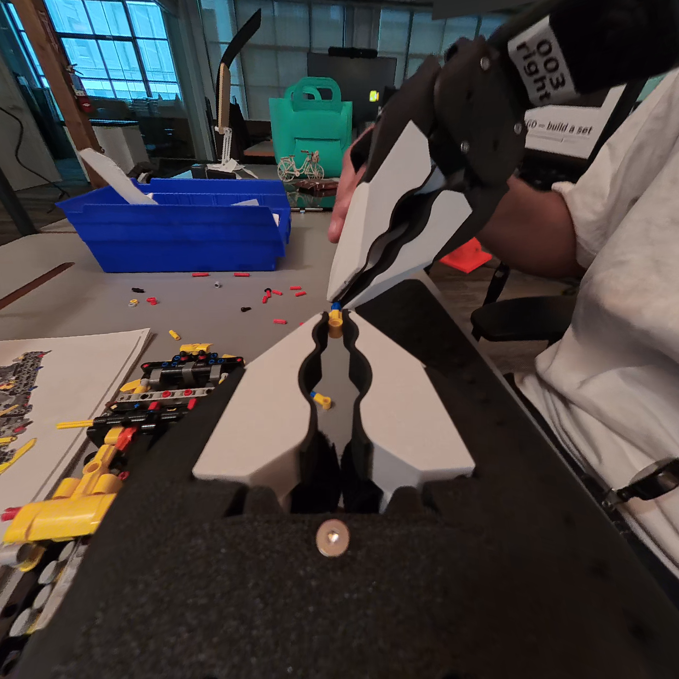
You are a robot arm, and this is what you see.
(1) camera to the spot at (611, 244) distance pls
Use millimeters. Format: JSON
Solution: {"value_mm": 250}
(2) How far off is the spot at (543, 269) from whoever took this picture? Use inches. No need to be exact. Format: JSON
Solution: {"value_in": 13}
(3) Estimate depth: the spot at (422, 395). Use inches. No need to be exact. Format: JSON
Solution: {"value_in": 3}
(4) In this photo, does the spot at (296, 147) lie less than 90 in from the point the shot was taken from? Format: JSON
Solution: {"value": true}
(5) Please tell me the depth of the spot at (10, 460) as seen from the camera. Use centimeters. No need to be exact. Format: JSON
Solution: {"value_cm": 20}
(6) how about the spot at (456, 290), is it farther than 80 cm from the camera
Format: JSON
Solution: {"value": true}
